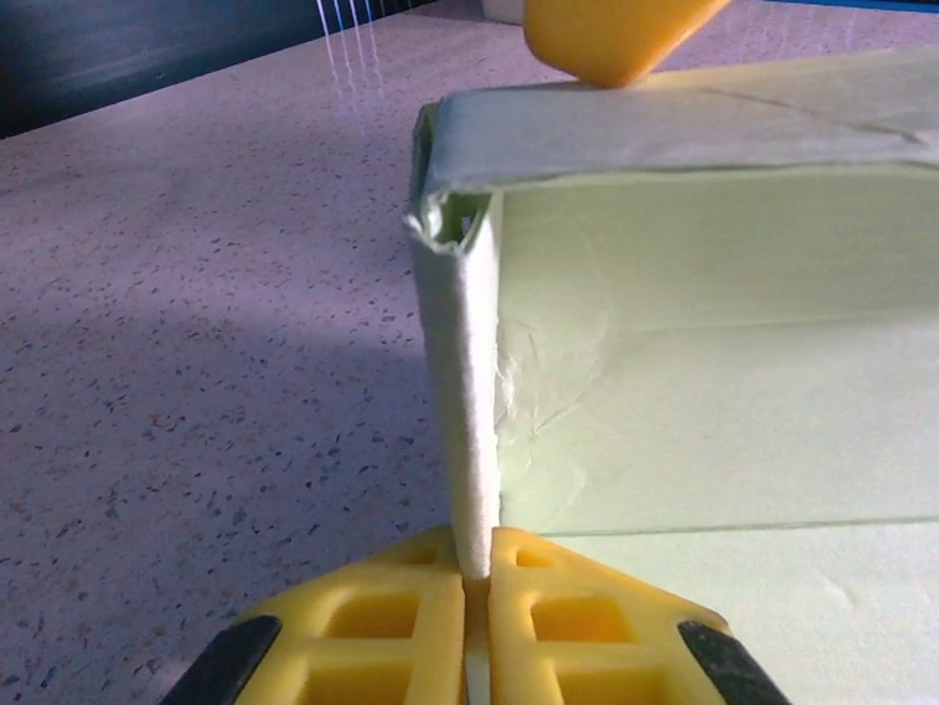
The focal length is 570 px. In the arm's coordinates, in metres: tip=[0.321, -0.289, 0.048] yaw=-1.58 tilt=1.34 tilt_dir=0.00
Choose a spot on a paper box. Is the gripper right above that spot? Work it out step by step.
Paper box: at (677, 270)
Where the gripper would land: (477, 561)
Gap right in the picture ≈ 0.032 m
Gap up in the picture ≈ 0.021 m
Picture right, in the arm's axes = (cos(yaw), sin(yaw)) = (cos(-1.58), sin(-1.58)) = (-0.009, -1.000)
Picture up, in the arm's axes = (-sin(yaw), cos(yaw)) = (1.000, -0.009)
Move = gap right × picture right + gap up × picture up = 0.032 × (-0.009, -1.000) + 0.021 × (1.000, -0.009) = (0.021, -0.032) m
Goal = tip + move = (0.321, -0.289) + (0.021, -0.032) = (0.342, -0.321) m
Length of the move = √(0.021² + (-0.032)²) = 0.038 m
Lined up (within 0.02 m)? 0.038 ≥ 0.02, so no
